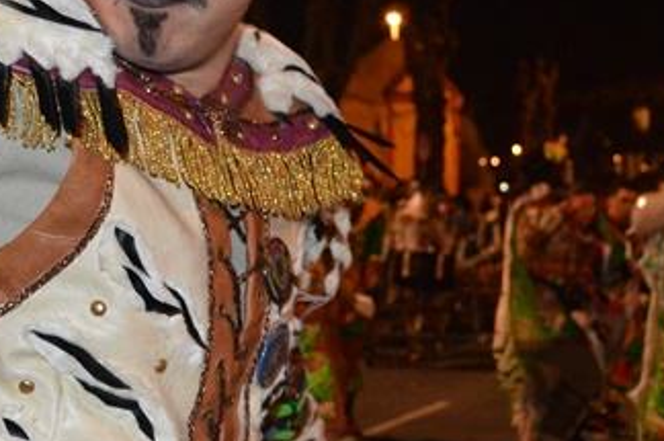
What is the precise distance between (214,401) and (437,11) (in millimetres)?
37987

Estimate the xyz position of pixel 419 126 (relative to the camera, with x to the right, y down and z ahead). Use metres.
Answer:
(2.08, -2.27, 38.38)

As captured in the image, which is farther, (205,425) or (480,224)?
(480,224)

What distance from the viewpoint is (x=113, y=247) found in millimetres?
1982

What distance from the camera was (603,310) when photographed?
1169 cm

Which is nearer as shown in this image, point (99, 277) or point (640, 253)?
point (99, 277)

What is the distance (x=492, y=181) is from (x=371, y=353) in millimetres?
36473

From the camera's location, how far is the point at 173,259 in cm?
205

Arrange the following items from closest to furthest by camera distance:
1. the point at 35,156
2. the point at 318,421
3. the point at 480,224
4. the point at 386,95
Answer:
1. the point at 35,156
2. the point at 318,421
3. the point at 480,224
4. the point at 386,95

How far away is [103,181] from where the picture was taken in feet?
6.50

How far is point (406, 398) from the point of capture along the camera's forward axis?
15.5m

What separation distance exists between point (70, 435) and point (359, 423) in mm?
11748

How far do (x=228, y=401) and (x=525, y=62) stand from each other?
49693mm

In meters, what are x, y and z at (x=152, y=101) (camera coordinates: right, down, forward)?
(-0.24, -0.16, 2.10)

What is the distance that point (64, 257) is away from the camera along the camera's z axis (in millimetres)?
1941

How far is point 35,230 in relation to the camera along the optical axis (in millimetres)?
1936

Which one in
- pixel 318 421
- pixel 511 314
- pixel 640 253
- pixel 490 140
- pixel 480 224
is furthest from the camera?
pixel 490 140

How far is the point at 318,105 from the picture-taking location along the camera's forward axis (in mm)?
2533

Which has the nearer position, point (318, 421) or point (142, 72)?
point (142, 72)

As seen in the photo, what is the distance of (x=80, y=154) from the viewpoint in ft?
6.46

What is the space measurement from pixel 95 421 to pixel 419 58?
1459 inches

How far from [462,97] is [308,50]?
14093 mm

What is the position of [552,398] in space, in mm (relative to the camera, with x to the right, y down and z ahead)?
(1473, 1203, 10720)
